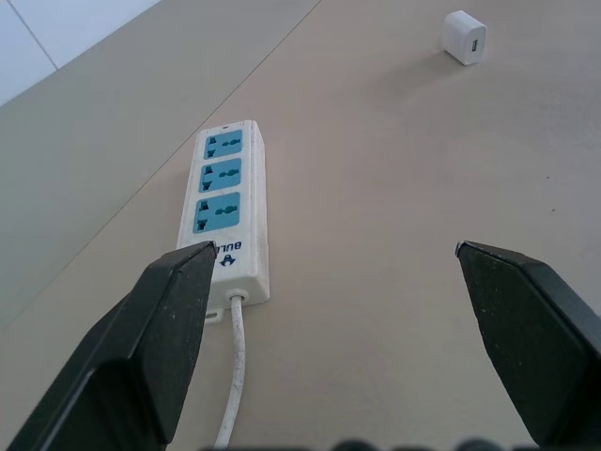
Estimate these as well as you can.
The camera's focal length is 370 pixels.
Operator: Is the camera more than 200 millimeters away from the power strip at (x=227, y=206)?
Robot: Yes
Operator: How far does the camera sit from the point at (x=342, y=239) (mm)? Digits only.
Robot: 263
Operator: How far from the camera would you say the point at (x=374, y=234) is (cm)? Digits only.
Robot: 26.0
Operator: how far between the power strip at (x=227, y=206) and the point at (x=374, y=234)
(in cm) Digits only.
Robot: 10.3
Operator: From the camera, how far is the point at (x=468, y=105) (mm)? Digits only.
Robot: 333
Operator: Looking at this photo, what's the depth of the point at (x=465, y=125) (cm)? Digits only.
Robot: 31.7
